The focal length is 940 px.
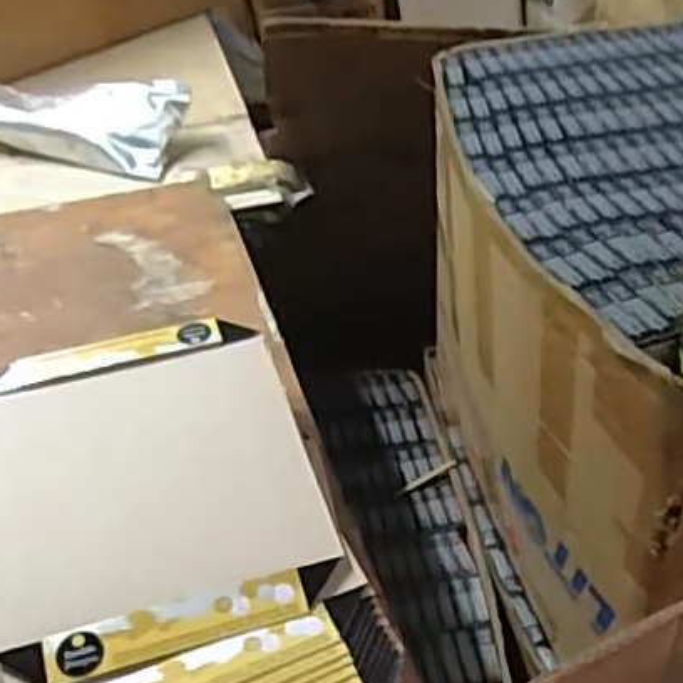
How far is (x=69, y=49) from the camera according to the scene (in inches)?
71.73

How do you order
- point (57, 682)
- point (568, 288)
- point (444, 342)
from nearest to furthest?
1. point (57, 682)
2. point (568, 288)
3. point (444, 342)

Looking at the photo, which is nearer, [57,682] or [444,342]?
[57,682]

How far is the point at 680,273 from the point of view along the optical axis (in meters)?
0.723

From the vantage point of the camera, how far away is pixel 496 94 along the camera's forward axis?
100.6 centimetres

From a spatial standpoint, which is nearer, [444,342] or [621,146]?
[621,146]

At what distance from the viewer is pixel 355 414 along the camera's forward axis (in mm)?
1375

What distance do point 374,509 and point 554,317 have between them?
514 mm

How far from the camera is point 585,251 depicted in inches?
29.90

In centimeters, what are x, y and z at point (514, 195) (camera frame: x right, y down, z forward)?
(15.5, -12.7, 84.3)

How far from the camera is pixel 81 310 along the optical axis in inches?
40.62

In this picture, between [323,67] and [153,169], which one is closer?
[323,67]

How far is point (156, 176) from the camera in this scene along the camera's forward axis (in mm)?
1331

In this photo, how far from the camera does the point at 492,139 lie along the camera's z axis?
0.930 m

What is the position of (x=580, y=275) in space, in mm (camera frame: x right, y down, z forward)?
(187, -50, 733)

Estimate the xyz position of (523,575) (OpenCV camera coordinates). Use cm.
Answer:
(21.1, 27.1, 105.4)

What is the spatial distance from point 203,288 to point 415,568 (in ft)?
1.342

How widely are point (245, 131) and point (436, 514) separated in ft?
2.089

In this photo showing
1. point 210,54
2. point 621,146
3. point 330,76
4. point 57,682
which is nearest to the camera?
point 57,682

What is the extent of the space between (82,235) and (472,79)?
1.609 feet

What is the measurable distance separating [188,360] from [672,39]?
2.229 feet

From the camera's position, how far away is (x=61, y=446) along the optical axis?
78.3 centimetres

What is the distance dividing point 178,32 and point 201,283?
2.772 ft
